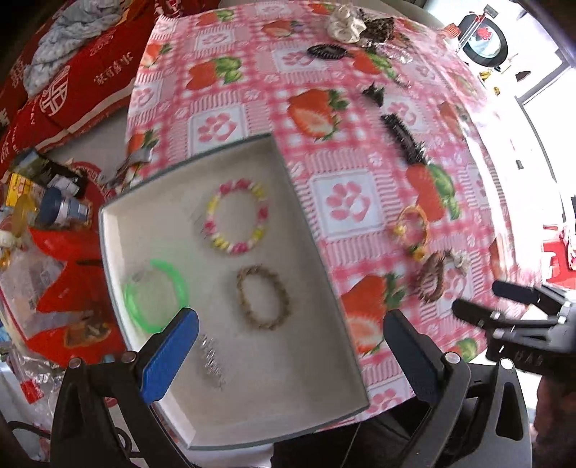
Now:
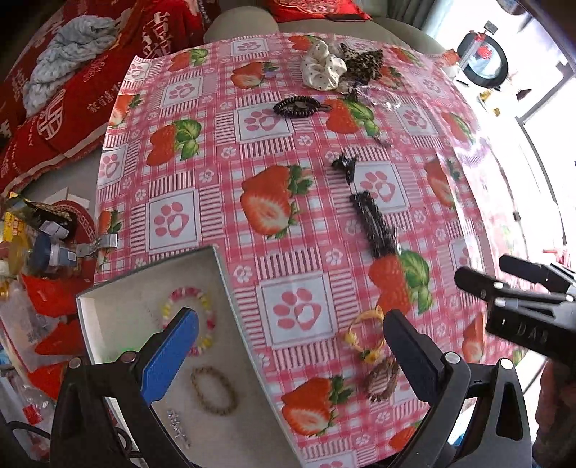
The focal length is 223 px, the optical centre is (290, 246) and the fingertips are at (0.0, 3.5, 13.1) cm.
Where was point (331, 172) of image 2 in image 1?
[363, 98]
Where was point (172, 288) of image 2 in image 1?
[220, 183]
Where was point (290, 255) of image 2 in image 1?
[338, 154]
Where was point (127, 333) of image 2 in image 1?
[158, 242]
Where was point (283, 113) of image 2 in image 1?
[316, 54]
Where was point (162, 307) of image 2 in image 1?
[208, 202]
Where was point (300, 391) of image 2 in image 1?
[356, 292]
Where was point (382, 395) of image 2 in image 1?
[432, 297]
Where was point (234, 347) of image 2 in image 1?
[289, 238]
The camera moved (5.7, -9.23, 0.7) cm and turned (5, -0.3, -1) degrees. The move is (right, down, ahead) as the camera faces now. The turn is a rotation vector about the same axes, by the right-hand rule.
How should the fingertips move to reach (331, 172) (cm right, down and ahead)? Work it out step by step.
Match in image 1: (363, 98)
Lens distortion: too large to triangulate
Estimated depth ~ 25.7 cm
Right of the camera ~ 4.9 cm
Down from the camera ~ -9.0 cm
From the fingertips = (right, down, depth) - fingertips = (4.9, -9.0, 25.7) - (0.0, 3.5, 13.1) = (4.9, -12.5, 12.6) cm
If I closed now, would that point be between the fingertips? no
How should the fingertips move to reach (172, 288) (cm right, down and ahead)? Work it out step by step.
Match in image 1: (220, 183)
Lens distortion: too large to triangulate
Estimated depth ~ 21.4 cm
Right of the camera ~ -12.8 cm
Down from the camera ~ 4.6 cm
From the fingertips = (right, down, depth) - fingertips = (-12.8, 4.6, 21.4) - (0.0, 3.5, 13.1) = (-12.8, 1.1, 8.3) cm
If I closed now, would that point be between the fingertips? no
